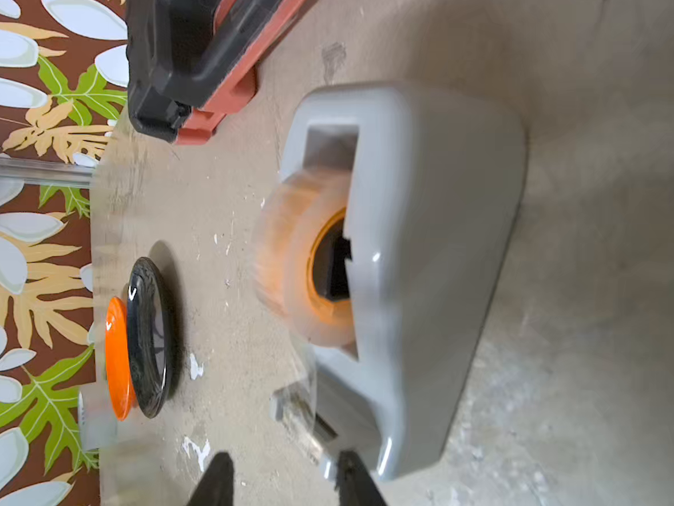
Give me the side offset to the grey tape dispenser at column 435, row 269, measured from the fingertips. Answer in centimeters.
right: 4.1 centimetres
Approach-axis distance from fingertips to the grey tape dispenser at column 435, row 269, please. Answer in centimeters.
2.8 centimetres
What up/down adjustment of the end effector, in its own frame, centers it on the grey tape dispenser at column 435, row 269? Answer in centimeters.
up: 3.9 centimetres
